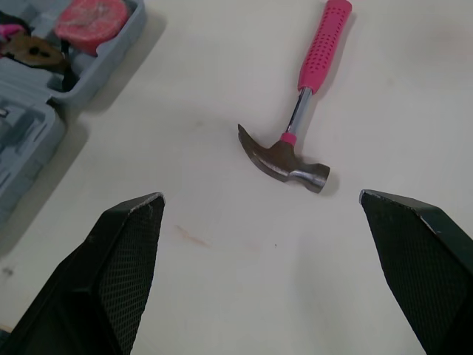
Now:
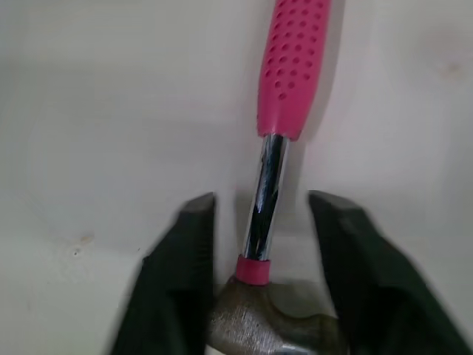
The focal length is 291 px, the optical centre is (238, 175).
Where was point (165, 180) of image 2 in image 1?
[251, 101]
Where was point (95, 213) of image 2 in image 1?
[212, 110]
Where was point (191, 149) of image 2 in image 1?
[267, 91]
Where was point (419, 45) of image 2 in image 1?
[380, 68]
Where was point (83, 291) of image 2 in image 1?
[198, 144]
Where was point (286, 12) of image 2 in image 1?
[322, 42]
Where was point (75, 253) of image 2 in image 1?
[197, 126]
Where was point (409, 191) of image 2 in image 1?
[368, 124]
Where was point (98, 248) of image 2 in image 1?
[210, 126]
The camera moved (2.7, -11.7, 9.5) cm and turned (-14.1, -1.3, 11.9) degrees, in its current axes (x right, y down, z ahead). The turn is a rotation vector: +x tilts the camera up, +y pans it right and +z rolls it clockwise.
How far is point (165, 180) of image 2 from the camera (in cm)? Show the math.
Match in image 1: (251, 101)
Lens distortion: small
Without the rotation = (251, 101) rotated by (14.1, 1.3, -11.9) degrees = (234, 16)
Parallax in y = 16 − 180 = -164 px
Pixels from centre = 16 − 175 = -159 px
Depth = (focal length × move down − pixels from centre × move ahead) ÷ parallax = (291 × (-11.7) − (-159) × 9.5) ÷ (-164) = (-3404.7 − (-1510.5)) ÷ (-164) = -1894.2 ÷ (-164) = 11.6 cm
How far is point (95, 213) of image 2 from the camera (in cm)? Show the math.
Match in image 1: (212, 110)
Lens distortion: small
Without the rotation = (212, 110) rotated by (14.1, 1.3, -11.9) degrees = (195, 37)
Parallax in y = 37 − 213 = -176 px
Pixels from centre = 37 − 175 = -138 px
Depth = (focal length × move down − pixels from centre × move ahead) ÷ parallax = (291 × (-11.7) − (-138) × 9.5) ÷ (-176) = (-3404.7 − (-1311)) ÷ (-176) = -2093.7 ÷ (-176) = 11.9 cm
